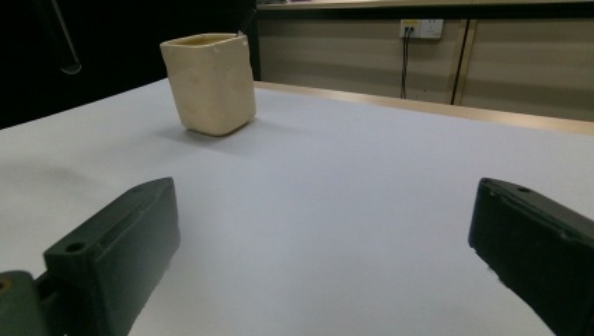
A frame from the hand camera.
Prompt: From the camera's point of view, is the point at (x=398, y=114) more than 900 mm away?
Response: no

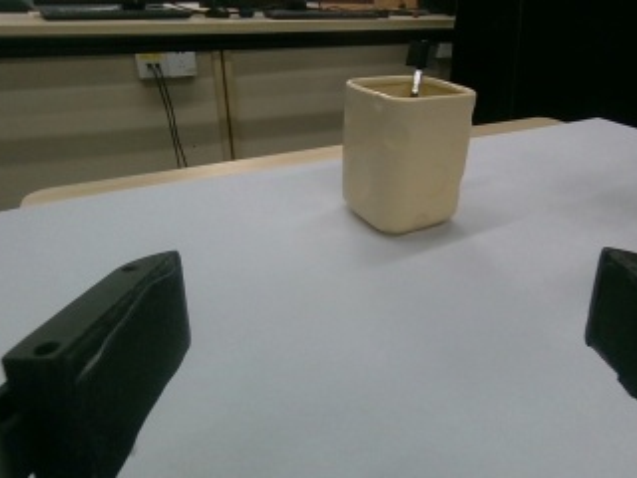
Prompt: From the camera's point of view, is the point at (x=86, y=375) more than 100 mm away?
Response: no

